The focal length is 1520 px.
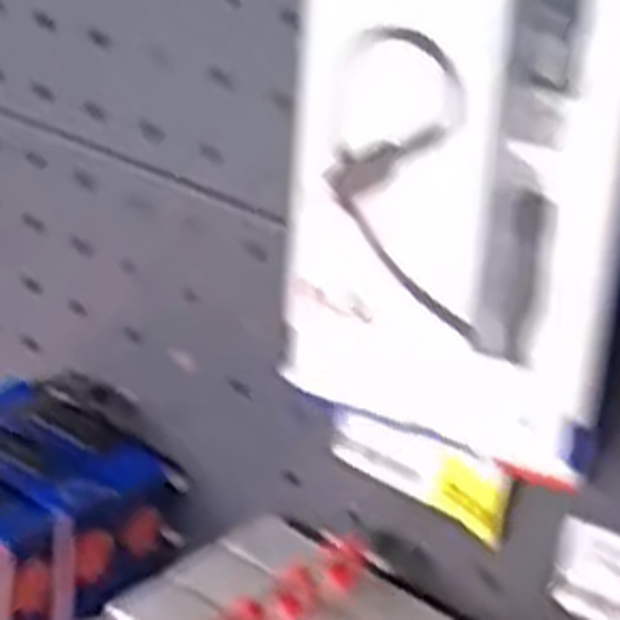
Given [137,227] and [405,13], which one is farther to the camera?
[137,227]

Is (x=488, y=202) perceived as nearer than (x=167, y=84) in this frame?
Yes

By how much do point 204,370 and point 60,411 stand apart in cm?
5.5

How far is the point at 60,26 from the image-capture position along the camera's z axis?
0.508 meters

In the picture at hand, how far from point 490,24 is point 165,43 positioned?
165 millimetres

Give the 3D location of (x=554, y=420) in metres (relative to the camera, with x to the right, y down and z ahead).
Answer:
(0.056, 0.026, 0.359)

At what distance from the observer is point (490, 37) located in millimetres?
340

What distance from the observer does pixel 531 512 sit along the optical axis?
0.451m

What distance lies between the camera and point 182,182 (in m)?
0.493

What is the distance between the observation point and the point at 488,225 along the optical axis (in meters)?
0.355

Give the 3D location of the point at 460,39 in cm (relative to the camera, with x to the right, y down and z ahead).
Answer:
(3.3, -6.0, 34.5)

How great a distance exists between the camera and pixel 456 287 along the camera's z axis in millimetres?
362

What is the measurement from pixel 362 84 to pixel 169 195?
0.147 meters

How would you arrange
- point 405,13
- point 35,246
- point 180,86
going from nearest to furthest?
point 405,13, point 180,86, point 35,246

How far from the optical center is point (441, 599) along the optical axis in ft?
1.540

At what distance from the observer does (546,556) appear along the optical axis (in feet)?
1.483

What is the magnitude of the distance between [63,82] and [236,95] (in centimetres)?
7.5

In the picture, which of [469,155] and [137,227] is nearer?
[469,155]

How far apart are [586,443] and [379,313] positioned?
61 millimetres

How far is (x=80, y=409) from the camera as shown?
532 mm

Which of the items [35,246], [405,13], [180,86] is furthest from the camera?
[35,246]

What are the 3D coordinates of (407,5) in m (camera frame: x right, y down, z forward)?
(0.021, -0.068, 0.349)
